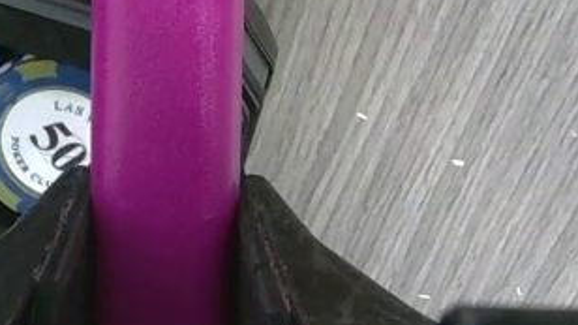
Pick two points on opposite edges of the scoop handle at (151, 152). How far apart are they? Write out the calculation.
Physical size ≈ 2.1 cm
Endpoints: (92, 151), (239, 154)
Size in pixels = √((239 − 92)² + (154 − 151)²) = 147 px
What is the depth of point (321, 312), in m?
0.080
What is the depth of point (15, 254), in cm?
10.0
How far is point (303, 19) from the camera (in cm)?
19.9
